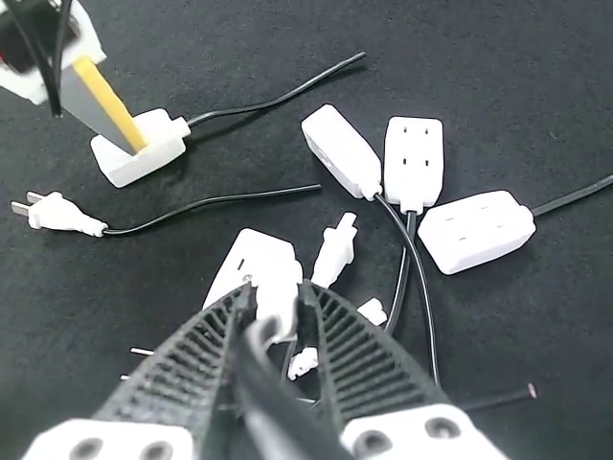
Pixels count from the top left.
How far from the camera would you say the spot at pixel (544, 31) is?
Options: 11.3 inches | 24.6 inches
11.3 inches
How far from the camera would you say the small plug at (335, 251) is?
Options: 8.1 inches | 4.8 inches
8.1 inches
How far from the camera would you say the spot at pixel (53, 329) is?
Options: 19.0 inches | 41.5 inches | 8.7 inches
8.7 inches
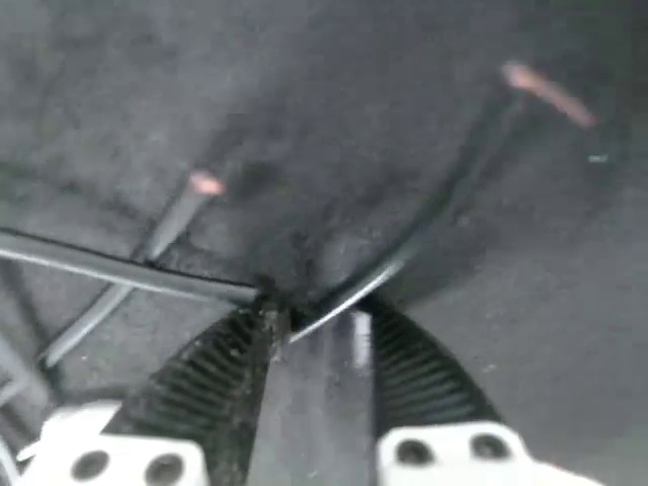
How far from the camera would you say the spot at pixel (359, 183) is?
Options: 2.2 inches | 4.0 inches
4.0 inches
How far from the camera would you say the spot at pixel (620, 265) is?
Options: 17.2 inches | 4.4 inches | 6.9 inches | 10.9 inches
4.4 inches
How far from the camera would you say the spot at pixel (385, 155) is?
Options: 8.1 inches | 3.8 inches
3.8 inches
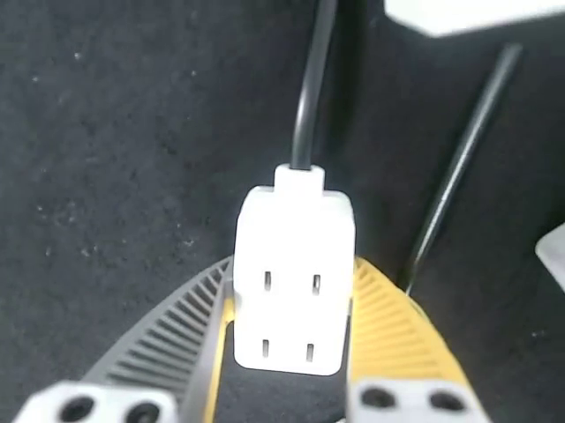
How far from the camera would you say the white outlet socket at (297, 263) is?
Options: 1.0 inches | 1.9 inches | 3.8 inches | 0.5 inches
3.8 inches
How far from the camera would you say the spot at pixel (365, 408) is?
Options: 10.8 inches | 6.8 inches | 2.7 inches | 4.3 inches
2.7 inches
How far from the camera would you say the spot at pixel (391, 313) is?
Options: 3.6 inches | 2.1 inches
3.6 inches
